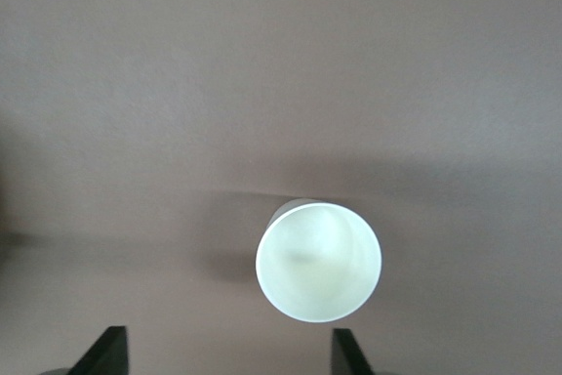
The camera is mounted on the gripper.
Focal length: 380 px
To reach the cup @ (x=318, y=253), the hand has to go right.
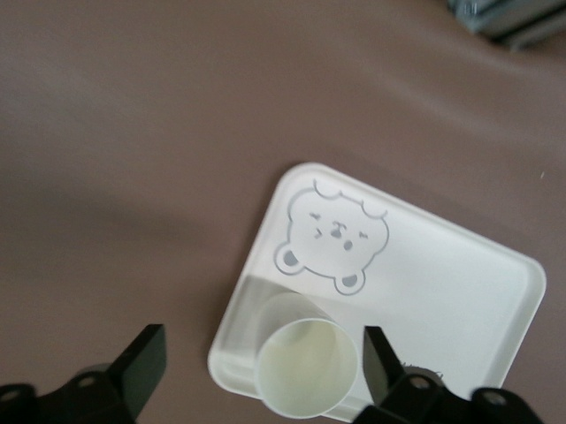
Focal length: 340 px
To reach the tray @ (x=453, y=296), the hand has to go right.
